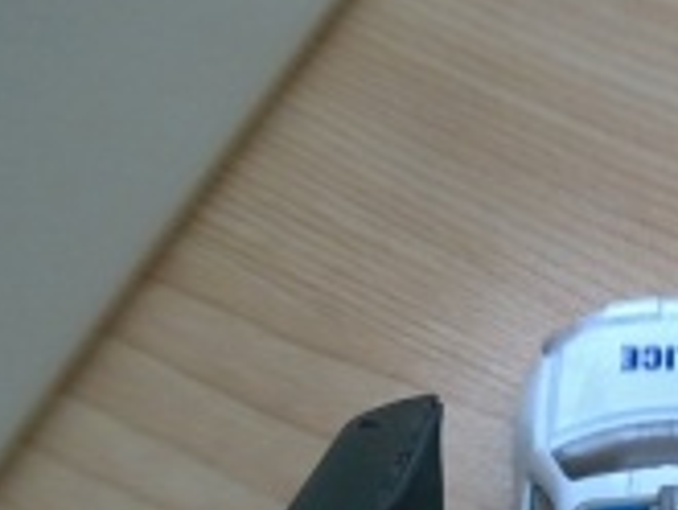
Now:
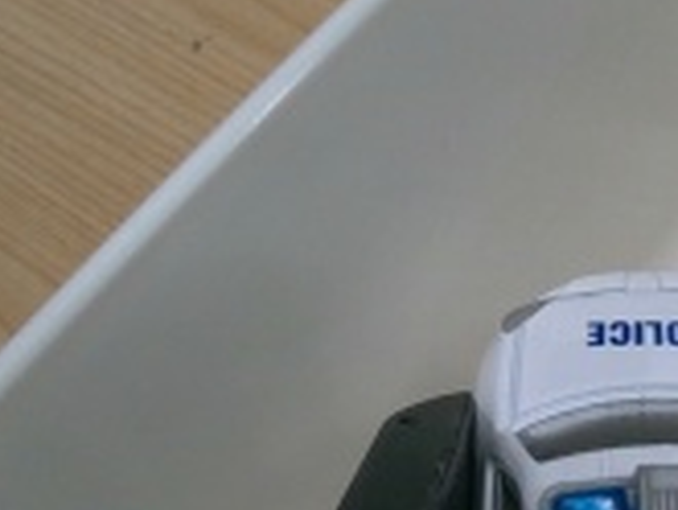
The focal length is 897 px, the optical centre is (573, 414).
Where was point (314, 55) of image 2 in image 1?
out of view
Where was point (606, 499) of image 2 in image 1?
moved
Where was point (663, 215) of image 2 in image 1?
out of view
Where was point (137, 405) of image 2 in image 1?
out of view
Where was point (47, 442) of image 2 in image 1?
out of view
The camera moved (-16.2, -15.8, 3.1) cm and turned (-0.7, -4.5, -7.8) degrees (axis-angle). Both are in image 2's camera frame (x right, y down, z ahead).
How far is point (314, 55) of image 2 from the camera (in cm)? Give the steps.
Same point in image 1: out of view, so can't triangulate
Depth ≈ 8.9 cm
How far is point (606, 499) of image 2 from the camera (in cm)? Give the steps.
Same point in image 1: it moved, so can't triangulate
Depth ≈ 8.4 cm
